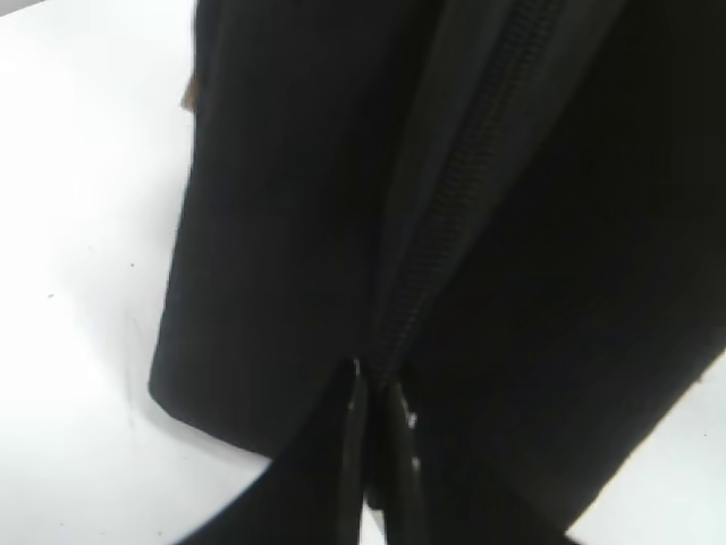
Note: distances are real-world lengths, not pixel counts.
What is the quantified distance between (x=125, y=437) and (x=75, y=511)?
0.070 feet

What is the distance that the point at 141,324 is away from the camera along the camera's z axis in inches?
7.08

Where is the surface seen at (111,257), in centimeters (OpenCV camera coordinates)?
(-8.6, 0.0, 19.0)

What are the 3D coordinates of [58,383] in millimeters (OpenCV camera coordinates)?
(-90, 37, 165)

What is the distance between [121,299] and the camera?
183 mm

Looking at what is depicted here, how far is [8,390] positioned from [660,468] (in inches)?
7.99

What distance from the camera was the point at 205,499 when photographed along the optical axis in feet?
0.513

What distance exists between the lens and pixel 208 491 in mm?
158

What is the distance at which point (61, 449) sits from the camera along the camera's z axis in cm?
15.5

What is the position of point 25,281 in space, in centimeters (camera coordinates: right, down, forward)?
(-10.9, 0.8, 18.0)

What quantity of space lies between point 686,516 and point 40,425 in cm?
19.7

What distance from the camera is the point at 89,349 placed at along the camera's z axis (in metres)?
0.173

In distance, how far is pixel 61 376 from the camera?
0.166 meters

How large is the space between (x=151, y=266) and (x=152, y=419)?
0.174ft

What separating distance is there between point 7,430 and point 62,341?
29mm

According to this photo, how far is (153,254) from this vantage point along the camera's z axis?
194 millimetres

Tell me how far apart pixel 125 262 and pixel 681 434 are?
0.652 ft

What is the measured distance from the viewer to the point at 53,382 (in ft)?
0.541
